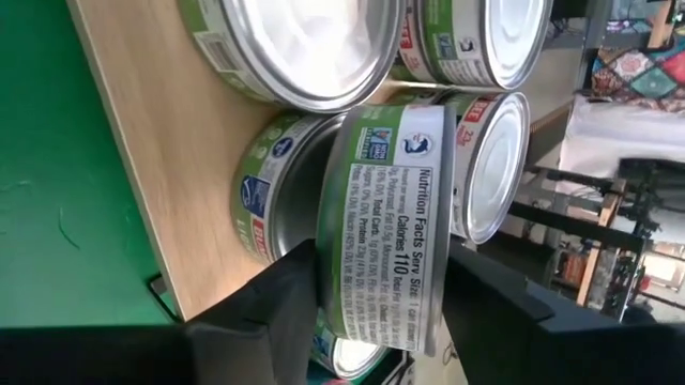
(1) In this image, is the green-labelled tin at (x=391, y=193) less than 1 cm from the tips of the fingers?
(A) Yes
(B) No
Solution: B
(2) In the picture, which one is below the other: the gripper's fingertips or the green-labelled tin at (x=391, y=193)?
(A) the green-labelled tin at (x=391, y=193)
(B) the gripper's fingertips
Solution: B
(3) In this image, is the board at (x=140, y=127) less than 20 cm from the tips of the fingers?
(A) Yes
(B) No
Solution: A
